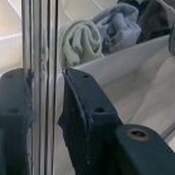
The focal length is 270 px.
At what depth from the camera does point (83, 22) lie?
0.826 feet

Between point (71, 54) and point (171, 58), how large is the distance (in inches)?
5.09

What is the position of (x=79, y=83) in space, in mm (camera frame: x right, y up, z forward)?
(-3, 1, 97)

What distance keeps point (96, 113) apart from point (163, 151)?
19 millimetres

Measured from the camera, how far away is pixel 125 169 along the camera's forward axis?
0.228 ft

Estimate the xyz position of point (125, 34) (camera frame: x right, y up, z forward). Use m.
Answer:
(0.035, 0.051, 0.278)

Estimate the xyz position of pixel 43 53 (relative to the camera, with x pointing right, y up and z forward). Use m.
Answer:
(-0.013, 0.010, 0.080)

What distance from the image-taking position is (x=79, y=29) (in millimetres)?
246

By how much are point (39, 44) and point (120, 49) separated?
20.5 cm

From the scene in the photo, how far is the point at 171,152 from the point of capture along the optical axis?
2.83 inches

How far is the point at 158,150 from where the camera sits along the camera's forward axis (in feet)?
0.238

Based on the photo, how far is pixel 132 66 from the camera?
0.292 m

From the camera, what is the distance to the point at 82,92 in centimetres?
9.2

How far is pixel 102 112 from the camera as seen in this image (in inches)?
3.19

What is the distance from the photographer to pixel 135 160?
0.221 feet

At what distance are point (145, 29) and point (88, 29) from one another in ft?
0.273
